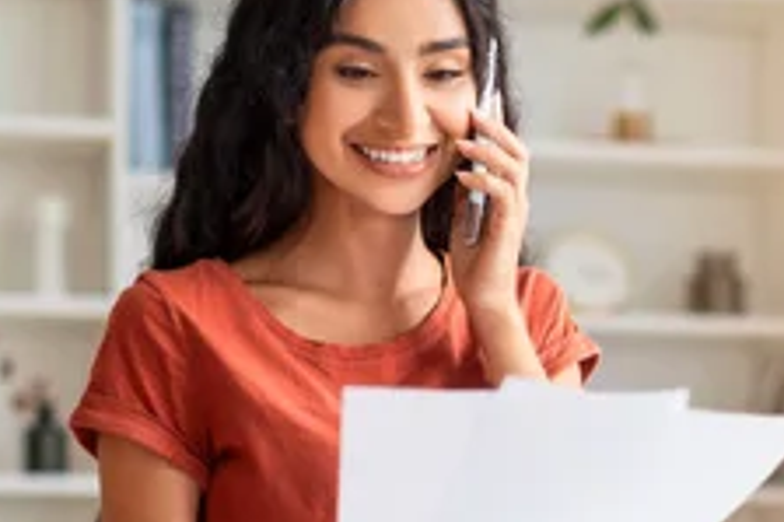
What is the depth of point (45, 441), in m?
4.051
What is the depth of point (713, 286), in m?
4.270
